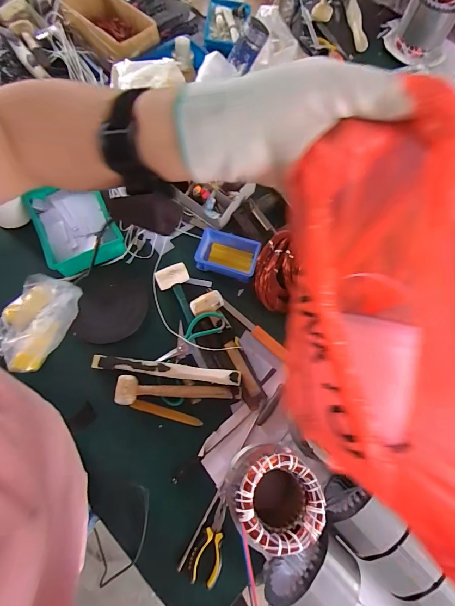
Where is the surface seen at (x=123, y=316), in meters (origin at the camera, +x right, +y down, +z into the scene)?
(-0.246, 0.032, 0.750)

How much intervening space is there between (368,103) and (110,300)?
0.692 meters

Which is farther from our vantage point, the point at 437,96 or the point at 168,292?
the point at 168,292

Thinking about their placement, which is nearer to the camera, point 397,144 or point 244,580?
point 397,144

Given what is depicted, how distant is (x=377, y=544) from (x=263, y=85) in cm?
66.9

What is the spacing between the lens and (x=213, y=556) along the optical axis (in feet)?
1.932

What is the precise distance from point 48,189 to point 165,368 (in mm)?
530

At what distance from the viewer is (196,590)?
1.956ft

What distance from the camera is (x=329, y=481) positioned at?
2.116 feet

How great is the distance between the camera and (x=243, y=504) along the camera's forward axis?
0.485 m

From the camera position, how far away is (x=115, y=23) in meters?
0.928

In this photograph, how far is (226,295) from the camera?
801 millimetres

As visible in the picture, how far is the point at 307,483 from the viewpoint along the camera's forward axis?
0.506 m

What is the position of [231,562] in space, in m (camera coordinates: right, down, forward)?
(0.008, 0.502, 0.610)

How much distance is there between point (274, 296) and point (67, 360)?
498 mm

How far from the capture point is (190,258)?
0.802m

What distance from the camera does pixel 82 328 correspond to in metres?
0.721

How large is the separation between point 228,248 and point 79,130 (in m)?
0.586

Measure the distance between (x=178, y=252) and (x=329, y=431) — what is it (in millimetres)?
643

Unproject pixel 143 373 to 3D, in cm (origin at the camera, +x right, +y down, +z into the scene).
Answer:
(-18.1, 15.3, 68.5)

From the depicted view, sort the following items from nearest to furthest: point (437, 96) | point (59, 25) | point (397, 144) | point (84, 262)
point (437, 96) < point (397, 144) < point (84, 262) < point (59, 25)

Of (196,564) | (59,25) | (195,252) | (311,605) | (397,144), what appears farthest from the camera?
(59,25)
